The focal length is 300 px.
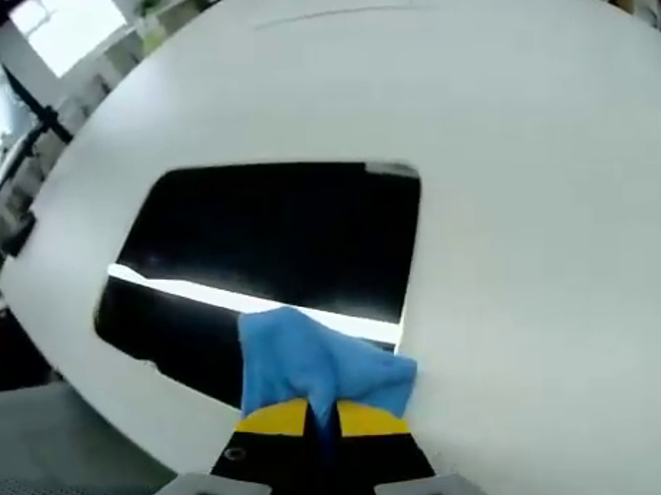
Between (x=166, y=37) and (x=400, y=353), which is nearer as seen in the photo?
(x=400, y=353)

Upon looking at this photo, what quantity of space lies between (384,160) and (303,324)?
0.12 m

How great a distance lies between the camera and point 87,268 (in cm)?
22.6

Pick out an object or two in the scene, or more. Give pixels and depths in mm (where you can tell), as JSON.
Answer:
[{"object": "mirror", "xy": [263, 240]}, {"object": "blue cleaning cloth", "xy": [313, 364], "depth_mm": 110}, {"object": "round white table", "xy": [548, 204], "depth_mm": 151}]

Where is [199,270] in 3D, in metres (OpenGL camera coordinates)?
(-0.084, -0.014, -0.180)

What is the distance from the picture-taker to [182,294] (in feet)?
0.57

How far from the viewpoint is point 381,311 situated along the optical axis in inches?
5.51

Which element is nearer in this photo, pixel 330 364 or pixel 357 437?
pixel 357 437

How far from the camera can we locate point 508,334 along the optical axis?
0.12 metres

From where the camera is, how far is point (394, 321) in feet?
0.45

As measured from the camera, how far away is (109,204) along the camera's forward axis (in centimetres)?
26.6

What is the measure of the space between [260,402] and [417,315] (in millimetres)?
83

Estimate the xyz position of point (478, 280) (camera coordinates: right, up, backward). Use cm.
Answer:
(7.7, -1.6, -14.2)

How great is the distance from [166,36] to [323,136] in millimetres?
4119

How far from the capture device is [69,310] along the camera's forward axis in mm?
208

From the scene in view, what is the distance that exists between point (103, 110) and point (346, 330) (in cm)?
73.5

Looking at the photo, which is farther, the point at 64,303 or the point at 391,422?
the point at 64,303

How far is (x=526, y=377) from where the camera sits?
113mm
